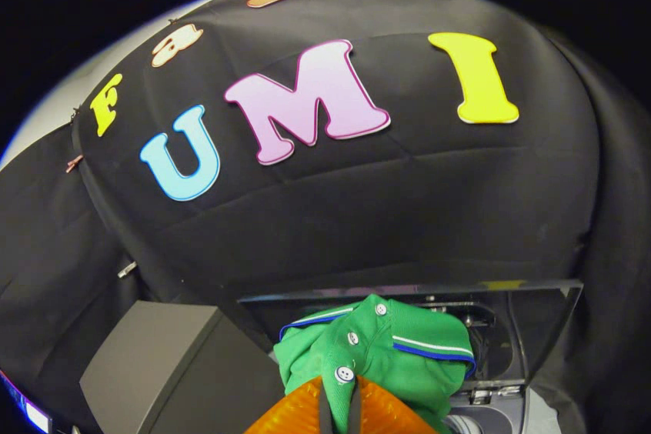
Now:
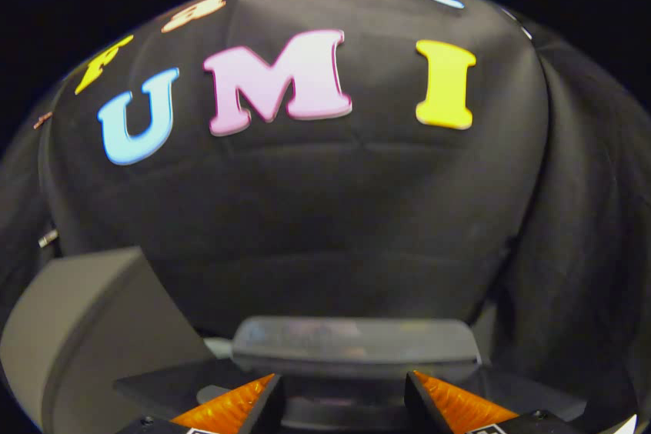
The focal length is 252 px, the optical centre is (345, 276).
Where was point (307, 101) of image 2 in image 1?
[343, 119]
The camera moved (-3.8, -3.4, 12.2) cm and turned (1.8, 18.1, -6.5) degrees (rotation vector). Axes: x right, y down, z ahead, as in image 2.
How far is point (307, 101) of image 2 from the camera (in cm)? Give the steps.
Match in image 1: (343, 119)
Lens distortion: too large to triangulate
Depth: about 36.9 cm
